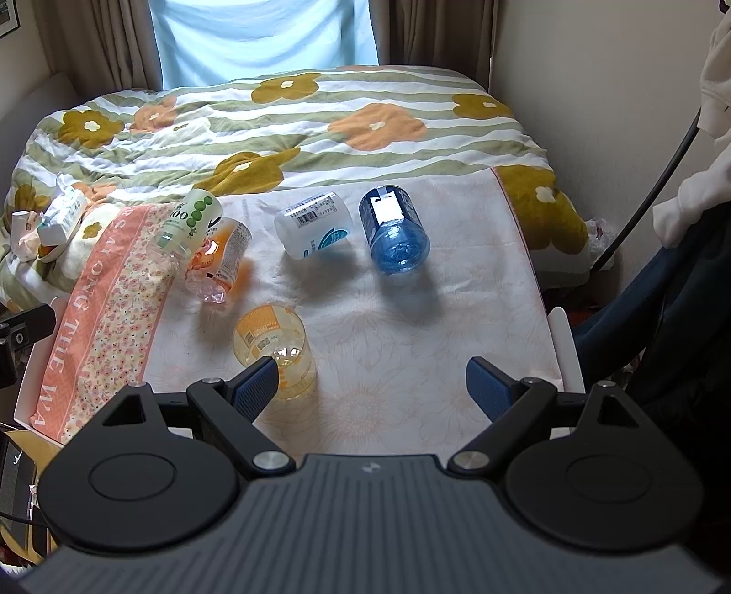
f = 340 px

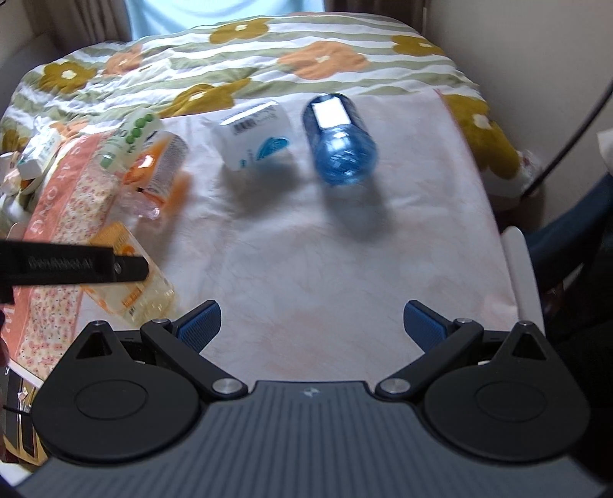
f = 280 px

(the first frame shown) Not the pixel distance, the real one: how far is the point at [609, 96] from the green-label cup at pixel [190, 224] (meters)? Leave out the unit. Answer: 1.002
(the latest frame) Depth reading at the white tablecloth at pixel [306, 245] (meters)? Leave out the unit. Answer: 0.263
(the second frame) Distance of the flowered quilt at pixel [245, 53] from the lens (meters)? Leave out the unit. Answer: 0.838
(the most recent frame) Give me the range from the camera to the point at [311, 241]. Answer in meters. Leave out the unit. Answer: 0.265
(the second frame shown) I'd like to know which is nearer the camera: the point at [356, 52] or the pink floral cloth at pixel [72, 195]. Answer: pink floral cloth at pixel [72, 195]
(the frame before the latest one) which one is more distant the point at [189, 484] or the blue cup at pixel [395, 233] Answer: blue cup at pixel [395, 233]
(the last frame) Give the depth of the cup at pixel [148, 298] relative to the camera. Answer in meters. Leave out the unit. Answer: 0.184
